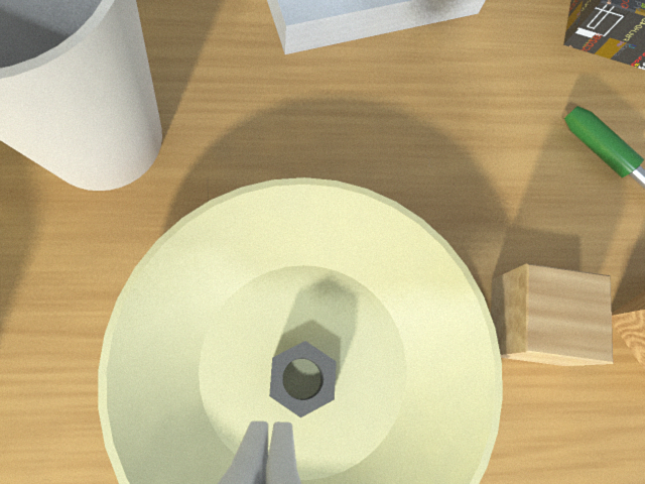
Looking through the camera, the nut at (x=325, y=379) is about 20.3 centimetres away.
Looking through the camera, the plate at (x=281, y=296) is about 22.3 centimetres away.
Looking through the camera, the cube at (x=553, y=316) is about 20.0 centimetres away.
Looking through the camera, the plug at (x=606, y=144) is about 25.0 centimetres away.
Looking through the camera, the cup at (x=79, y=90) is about 15.0 centimetres away.
